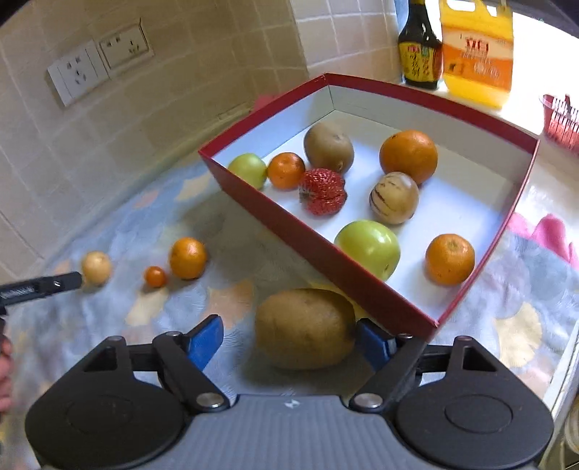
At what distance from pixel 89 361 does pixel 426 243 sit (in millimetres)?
234

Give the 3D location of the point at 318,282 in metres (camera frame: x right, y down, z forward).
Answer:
(0.022, 0.022, 0.221)

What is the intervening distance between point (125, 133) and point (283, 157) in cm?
30.6

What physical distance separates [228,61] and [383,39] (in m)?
0.294

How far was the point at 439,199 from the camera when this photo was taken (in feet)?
0.751

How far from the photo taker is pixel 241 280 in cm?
23.9

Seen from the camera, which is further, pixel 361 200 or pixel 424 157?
pixel 361 200

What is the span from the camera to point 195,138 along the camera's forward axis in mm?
447

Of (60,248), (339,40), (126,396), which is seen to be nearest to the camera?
(126,396)

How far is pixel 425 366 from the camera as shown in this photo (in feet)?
0.271

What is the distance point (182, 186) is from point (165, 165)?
0.106 m

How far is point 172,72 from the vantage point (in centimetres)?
35.6

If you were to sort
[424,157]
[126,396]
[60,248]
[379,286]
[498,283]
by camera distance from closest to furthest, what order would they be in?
[126,396] → [379,286] → [498,283] → [424,157] → [60,248]

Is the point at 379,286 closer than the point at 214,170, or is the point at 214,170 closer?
the point at 379,286

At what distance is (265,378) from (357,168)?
229mm

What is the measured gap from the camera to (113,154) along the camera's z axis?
369 mm

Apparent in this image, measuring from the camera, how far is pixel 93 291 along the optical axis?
28.0cm

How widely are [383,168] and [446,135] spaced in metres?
0.101

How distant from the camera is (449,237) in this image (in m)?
0.176

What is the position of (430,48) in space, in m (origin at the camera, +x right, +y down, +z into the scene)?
(0.256, -0.380, 0.339)

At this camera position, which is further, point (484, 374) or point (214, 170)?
point (214, 170)

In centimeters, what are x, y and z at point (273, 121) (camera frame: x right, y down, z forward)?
(-2.4, -17.6, 32.5)

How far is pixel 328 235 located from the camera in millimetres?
243
